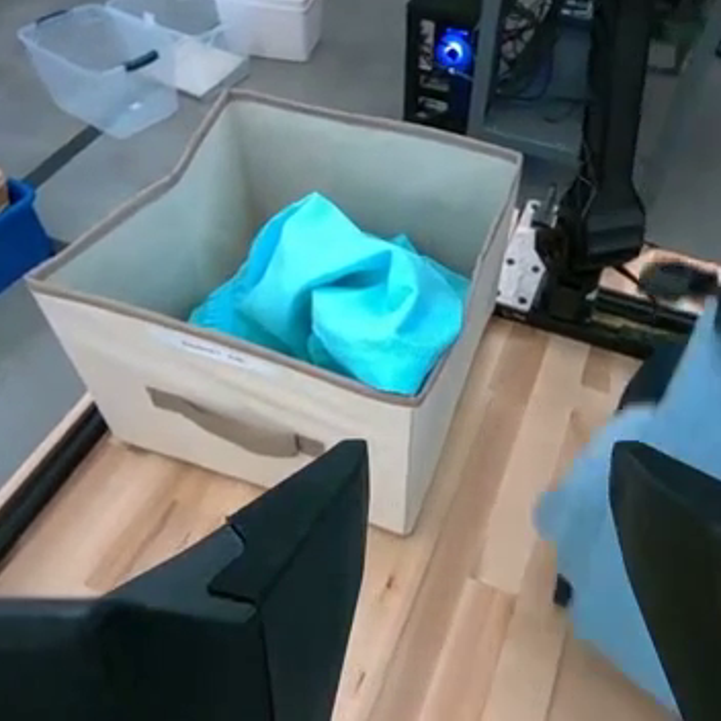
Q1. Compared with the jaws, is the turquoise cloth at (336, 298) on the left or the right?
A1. Left

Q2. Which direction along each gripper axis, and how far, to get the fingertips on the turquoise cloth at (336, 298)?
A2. Left: 7.5 centimeters; down: 5.8 centimeters; forward: 33.4 centimeters

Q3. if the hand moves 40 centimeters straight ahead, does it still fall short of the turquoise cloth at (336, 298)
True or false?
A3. False

